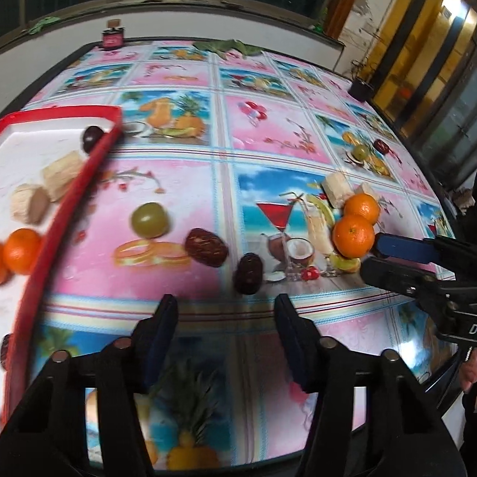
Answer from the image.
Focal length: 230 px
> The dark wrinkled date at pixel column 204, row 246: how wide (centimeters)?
2.8
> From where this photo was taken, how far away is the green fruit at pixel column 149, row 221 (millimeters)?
141
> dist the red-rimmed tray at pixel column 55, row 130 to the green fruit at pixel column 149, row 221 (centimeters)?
19.6
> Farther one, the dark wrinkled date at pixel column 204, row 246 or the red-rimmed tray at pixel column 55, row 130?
red-rimmed tray
